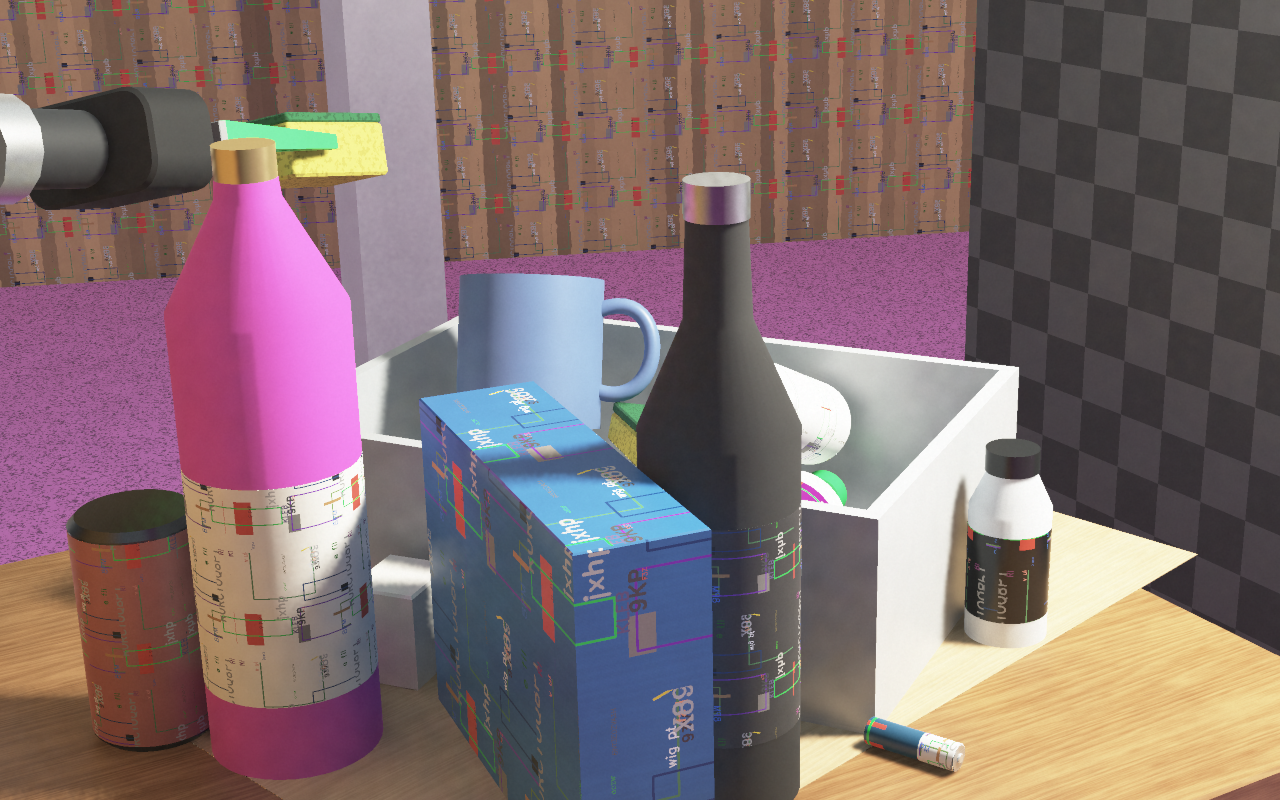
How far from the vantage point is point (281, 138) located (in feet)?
3.70

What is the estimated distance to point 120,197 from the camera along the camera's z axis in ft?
3.46

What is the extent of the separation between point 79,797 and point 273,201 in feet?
1.02

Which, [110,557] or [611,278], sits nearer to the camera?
[110,557]

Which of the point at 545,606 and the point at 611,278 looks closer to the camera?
the point at 545,606

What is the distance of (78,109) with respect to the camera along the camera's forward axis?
3.442ft

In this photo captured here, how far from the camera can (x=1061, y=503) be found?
1.50m

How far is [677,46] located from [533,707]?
359.1 cm

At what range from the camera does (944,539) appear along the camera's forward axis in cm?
103.1

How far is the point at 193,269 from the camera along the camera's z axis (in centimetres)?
86.7

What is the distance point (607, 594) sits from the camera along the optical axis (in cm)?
76.8

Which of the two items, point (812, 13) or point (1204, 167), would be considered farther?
point (812, 13)

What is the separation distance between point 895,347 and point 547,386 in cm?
260.4

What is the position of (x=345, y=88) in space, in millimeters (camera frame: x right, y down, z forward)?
(-534, -564, 3379)

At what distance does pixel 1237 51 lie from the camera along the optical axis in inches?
49.34

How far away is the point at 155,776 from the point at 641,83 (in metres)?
3.51

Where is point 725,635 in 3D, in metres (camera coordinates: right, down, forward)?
(0.039, 0.107, 0.848)
